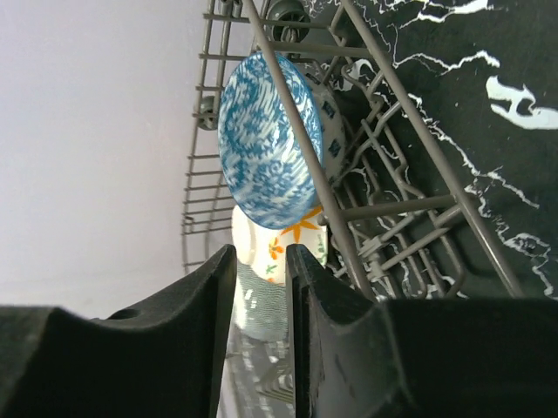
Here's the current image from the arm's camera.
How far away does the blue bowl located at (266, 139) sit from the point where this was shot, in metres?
That's 0.29 metres.

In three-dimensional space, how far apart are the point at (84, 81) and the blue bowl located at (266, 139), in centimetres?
Estimated: 21 centimetres.

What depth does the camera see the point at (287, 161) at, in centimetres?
The depth is 28 centimetres.

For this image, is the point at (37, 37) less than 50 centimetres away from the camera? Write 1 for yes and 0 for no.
1

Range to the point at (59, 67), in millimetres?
That's 333 millimetres.

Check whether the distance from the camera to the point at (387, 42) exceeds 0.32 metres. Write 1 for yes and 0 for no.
0

